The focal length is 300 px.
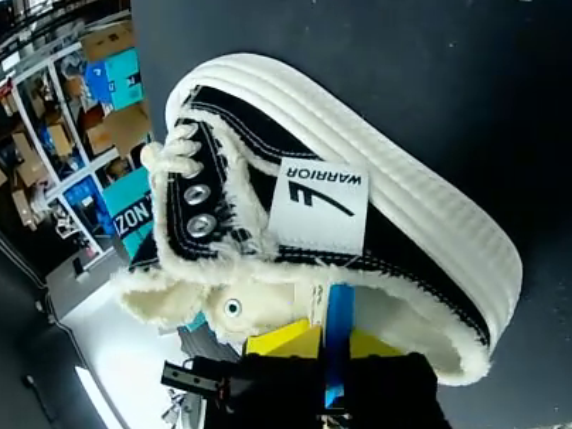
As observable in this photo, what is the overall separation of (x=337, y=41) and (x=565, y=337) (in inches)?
7.35

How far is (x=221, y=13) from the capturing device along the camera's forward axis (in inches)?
6.80

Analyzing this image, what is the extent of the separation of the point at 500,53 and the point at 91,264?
13.784 ft

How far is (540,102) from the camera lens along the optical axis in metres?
0.065

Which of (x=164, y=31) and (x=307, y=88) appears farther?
(x=164, y=31)

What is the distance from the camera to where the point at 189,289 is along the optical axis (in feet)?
0.511

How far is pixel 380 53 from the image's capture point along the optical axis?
0.106 m

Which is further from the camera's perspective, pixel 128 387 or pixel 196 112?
pixel 128 387

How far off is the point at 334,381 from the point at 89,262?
4.128 meters

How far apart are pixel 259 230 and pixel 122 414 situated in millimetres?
3817

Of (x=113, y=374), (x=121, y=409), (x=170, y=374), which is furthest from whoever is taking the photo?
(x=113, y=374)

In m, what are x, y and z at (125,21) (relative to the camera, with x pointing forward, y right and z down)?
(1.215, -0.938, -1.034)

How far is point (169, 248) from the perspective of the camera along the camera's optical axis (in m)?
0.101

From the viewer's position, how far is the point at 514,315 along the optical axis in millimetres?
113

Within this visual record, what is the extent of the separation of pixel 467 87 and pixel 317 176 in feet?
0.218

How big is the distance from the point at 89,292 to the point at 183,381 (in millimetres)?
4042

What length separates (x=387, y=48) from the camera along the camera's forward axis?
102mm

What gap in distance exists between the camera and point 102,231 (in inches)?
122.21

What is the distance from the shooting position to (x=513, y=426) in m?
0.151

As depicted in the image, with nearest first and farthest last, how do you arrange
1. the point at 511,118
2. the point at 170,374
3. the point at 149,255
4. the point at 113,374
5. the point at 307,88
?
the point at 511,118, the point at 149,255, the point at 307,88, the point at 170,374, the point at 113,374

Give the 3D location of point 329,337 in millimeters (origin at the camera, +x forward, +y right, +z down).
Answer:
(94, 14, 42)

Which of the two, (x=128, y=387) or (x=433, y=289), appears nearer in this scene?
(x=433, y=289)

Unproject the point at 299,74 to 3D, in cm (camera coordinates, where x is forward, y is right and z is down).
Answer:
(14.8, 0.5, -7.5)
